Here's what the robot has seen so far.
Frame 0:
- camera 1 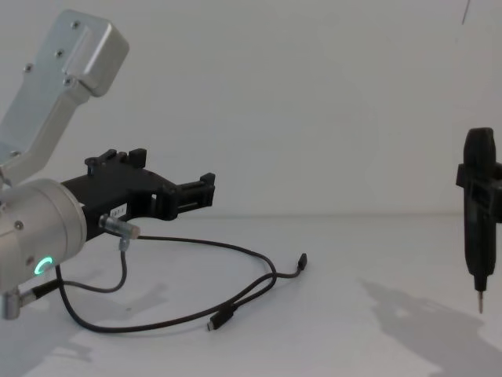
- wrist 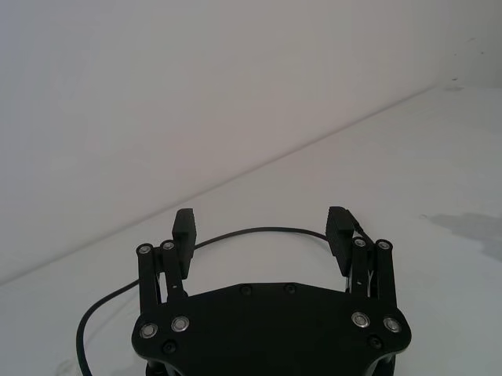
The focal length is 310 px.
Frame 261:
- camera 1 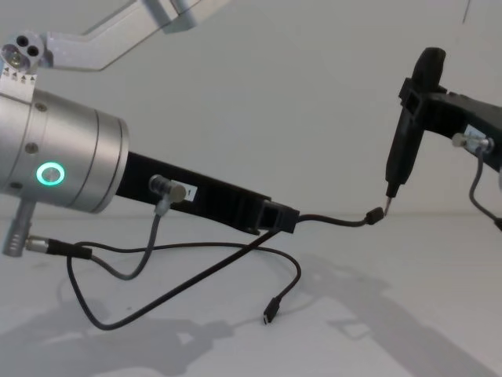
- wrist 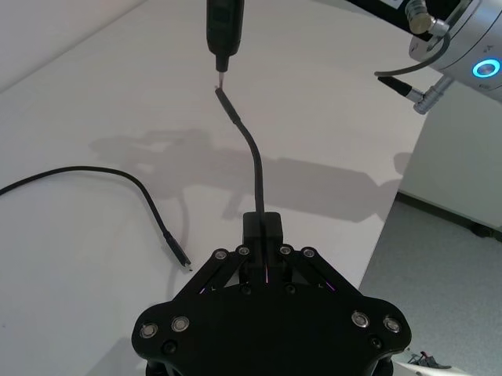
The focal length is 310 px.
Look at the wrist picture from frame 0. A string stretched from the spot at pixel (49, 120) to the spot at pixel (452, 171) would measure 20.2 inches.
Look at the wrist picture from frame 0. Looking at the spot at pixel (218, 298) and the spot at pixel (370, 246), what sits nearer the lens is the spot at pixel (218, 298).
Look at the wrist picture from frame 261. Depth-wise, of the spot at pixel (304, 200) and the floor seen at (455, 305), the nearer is the spot at pixel (304, 200).
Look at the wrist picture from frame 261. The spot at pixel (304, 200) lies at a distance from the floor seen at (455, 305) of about 37.3 inches.
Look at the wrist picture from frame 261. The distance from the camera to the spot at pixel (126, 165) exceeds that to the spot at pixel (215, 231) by 1.8 inches.
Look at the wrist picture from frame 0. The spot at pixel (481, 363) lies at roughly 8.2 inches from the camera.
